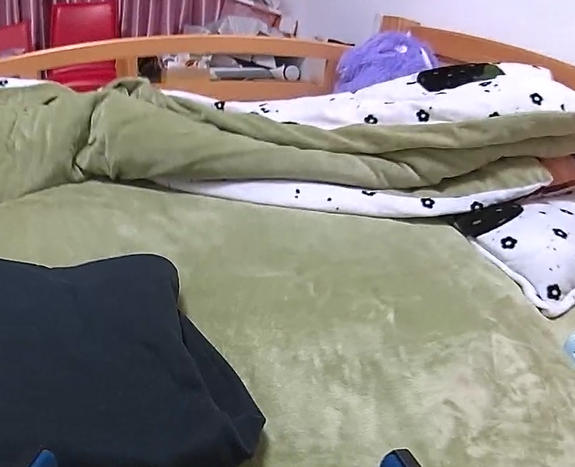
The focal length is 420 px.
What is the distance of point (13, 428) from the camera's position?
202 millimetres

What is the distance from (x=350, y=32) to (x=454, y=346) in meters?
1.609

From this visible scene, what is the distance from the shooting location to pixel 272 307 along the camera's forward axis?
0.458 meters

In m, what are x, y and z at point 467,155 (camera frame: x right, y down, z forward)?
(0.333, -0.158, 0.721)

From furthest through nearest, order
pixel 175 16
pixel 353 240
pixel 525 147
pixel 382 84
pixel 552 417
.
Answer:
pixel 175 16
pixel 382 84
pixel 525 147
pixel 353 240
pixel 552 417

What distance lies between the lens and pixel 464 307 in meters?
0.506

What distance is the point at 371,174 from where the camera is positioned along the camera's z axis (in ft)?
2.419

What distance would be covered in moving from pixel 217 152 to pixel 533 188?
58.1 centimetres

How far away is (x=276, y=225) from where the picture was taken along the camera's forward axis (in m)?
0.636

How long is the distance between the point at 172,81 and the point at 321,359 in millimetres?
1621

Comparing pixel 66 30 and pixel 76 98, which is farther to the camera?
pixel 66 30

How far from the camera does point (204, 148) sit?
69.7 centimetres

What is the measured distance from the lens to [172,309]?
349 millimetres

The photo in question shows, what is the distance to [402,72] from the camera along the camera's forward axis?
1146mm

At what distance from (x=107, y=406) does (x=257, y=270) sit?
0.302 m

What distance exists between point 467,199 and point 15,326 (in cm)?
71.9

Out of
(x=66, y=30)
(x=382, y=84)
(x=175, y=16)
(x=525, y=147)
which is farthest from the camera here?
(x=175, y=16)

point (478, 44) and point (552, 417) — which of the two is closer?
point (552, 417)

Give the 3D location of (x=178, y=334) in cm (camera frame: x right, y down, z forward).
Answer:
(-8.9, 8.2, 32.6)

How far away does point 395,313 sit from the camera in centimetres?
47.7

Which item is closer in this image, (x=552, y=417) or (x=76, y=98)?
(x=552, y=417)

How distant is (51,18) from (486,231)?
7.444 feet

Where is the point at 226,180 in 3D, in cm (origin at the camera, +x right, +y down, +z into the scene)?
(-10.1, -9.3, 71.4)
